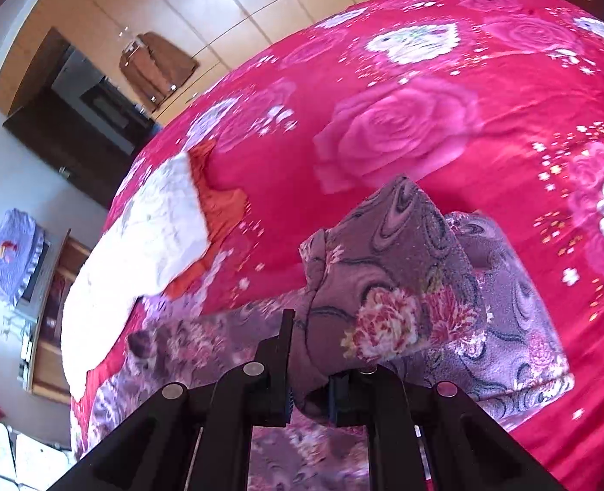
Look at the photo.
(1) How far is the blanket near column 408, row 116 located from the spot at pixel column 108, row 344? Write 'skip' for anything that's not in the picture.
Solution: 63.1 cm
(2) I'm trying to tell which is farther from the camera, the spot at pixel column 86, row 241 or the spot at pixel column 260, row 73.
Solution: The spot at pixel column 86, row 241 is deeper.
(3) Which of the spot at pixel column 230, row 293 and the orange cloth near column 222, row 207 is at the front, depth-wise? Write 'skip' for anything that's not in the picture.
Solution: The spot at pixel column 230, row 293, it seems.
(4) How much further away from here is the spot at pixel column 126, row 275 than the spot at pixel column 451, row 165?
Solution: Roughly 15.4 cm.
